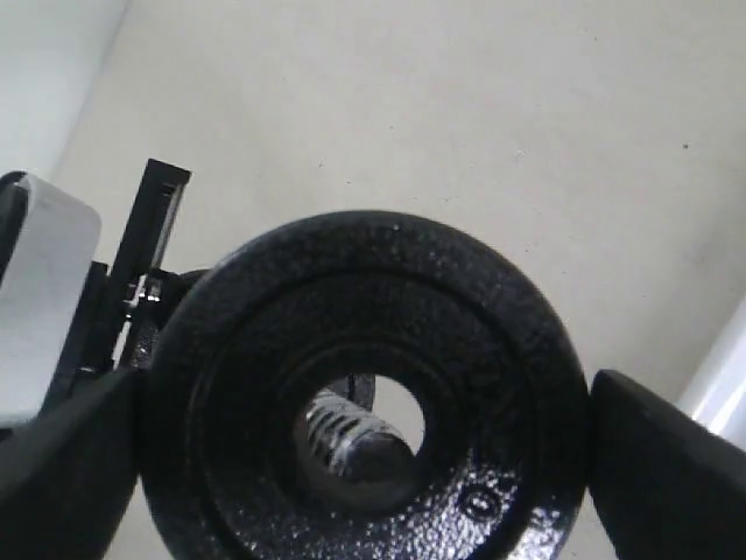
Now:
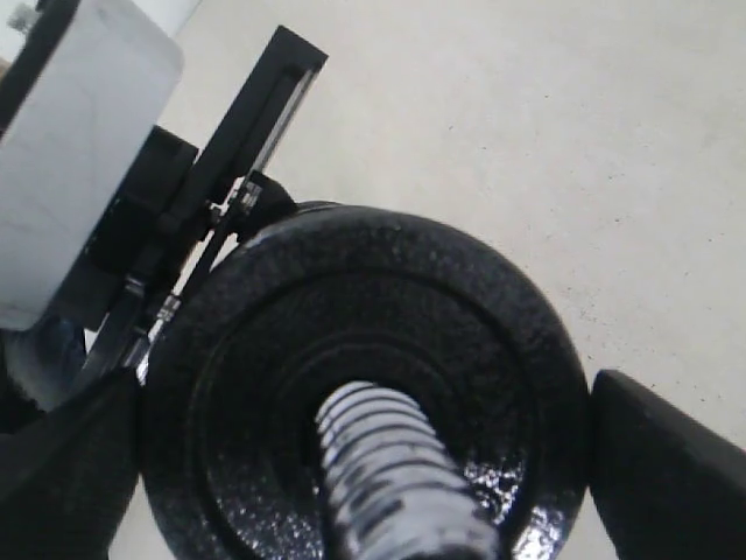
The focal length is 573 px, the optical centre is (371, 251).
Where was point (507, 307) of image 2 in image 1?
moved
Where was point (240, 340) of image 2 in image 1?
moved
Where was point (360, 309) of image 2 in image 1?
moved
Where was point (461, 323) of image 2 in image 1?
moved
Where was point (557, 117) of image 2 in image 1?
[393, 154]
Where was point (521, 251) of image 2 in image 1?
hidden
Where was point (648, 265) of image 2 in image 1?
hidden
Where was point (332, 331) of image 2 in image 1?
moved
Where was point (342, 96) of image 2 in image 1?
[224, 154]
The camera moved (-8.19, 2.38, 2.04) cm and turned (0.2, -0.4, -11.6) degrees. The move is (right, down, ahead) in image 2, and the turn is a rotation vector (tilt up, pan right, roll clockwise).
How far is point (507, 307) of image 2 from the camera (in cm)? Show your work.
Match in image 1: it moved, so can't triangulate
Depth ≈ 9.7 cm
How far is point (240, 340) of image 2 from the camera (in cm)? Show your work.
Match in image 1: it moved, so can't triangulate
Depth ≈ 9.4 cm
